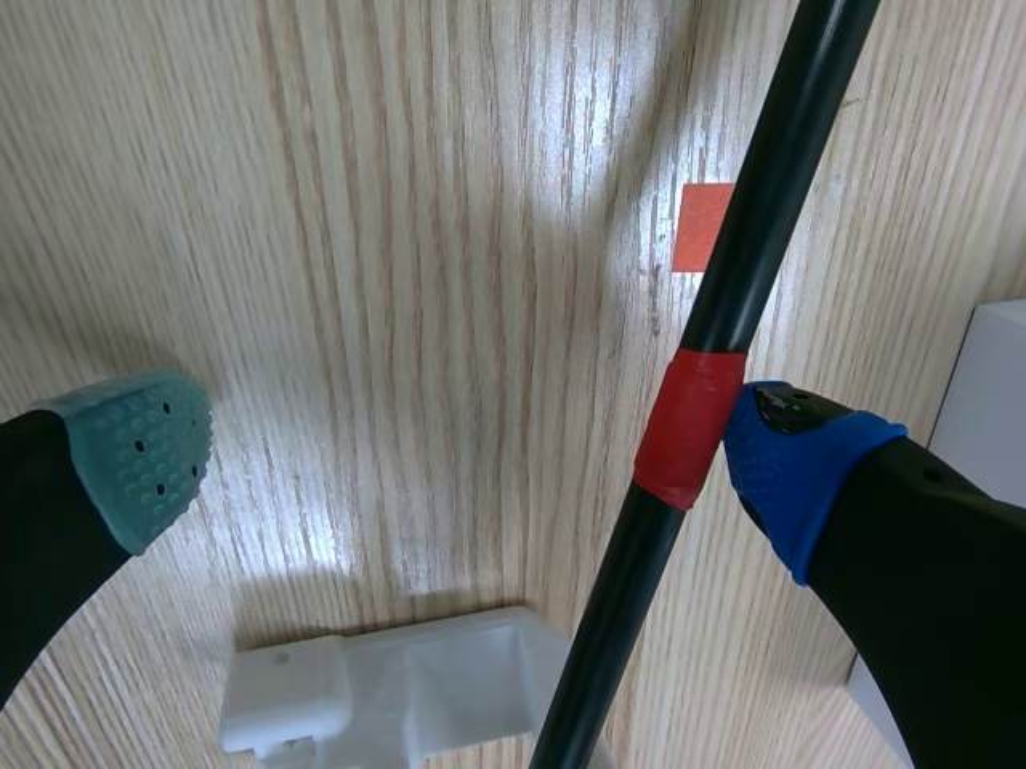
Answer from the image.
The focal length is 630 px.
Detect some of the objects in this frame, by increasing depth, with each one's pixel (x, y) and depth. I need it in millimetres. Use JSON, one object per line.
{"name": "black rod", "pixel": [821, 48], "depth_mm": 85}
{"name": "red square sticker", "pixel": [702, 209], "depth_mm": 127}
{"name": "white plastic bracket", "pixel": [399, 697], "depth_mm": 146}
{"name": "white box", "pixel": [980, 431], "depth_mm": 159}

